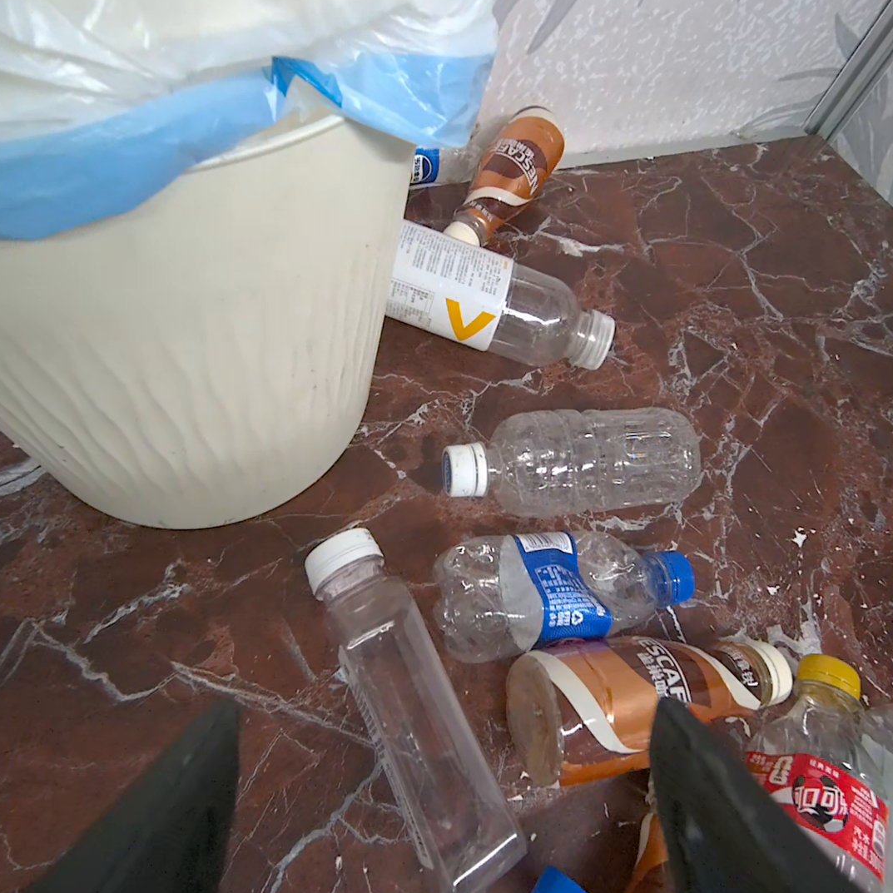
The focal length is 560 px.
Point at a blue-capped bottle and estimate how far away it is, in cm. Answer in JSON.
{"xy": [533, 590], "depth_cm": 30.6}
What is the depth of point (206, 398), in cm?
22.6
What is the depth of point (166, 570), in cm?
32.5
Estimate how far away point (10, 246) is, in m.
0.142
